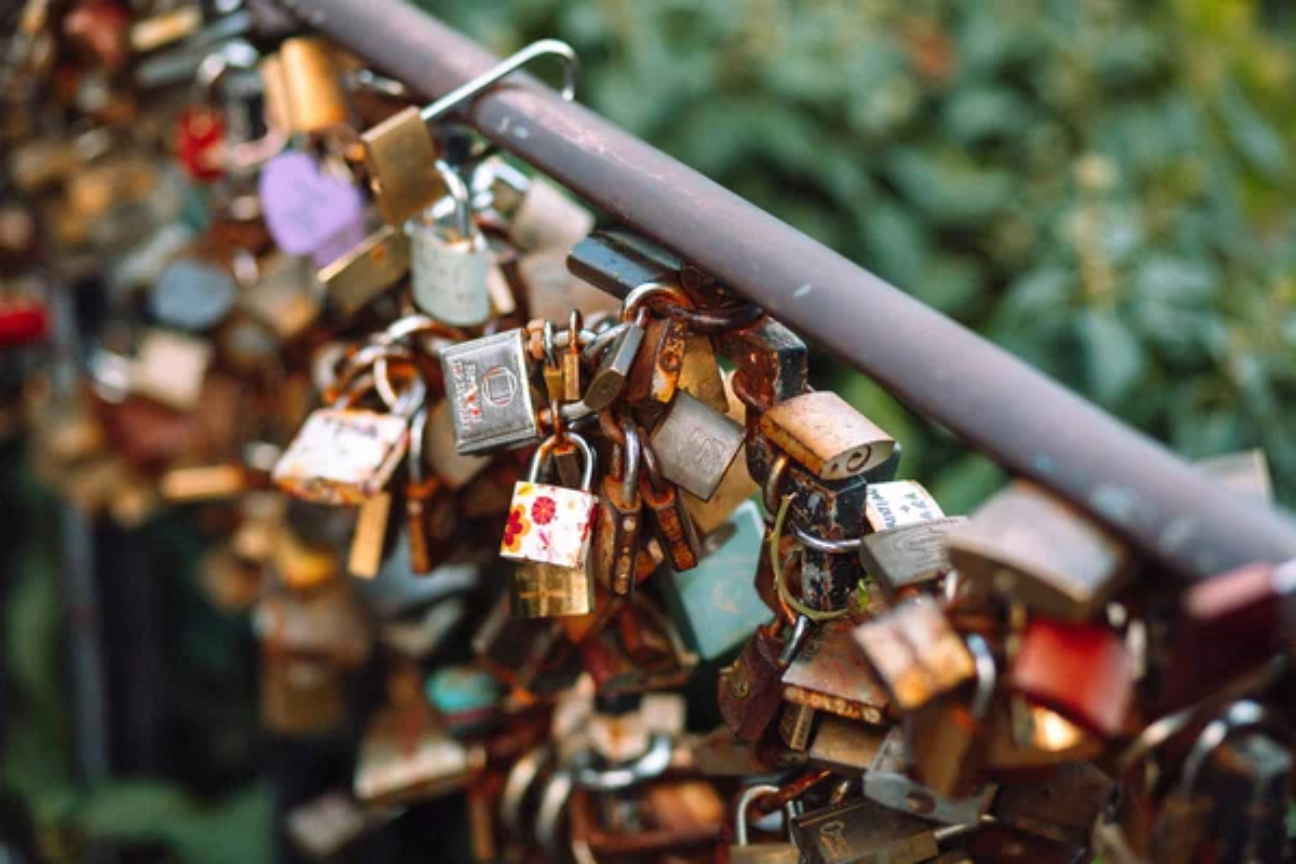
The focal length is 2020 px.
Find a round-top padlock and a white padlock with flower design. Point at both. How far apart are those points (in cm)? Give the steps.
Round-top padlock: pixel (450, 260), depth ≈ 78.1 cm
White padlock with flower design: pixel (551, 515), depth ≈ 69.0 cm
Difference in the image plane ≈ 10.4 cm
Depth difference = 78.1 - 69.0 = 9.1 cm
Straight-line distance = √(difference in the image plane² + depth difference²) = √(10.4² + 9.1²) = 13.8 cm
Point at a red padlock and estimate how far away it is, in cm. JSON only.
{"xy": [1076, 672], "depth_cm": 57.7}
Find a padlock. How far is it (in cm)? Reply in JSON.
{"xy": [1040, 554], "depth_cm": 57.2}
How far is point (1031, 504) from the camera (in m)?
0.58
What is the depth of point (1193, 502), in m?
0.56
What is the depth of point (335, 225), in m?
0.87
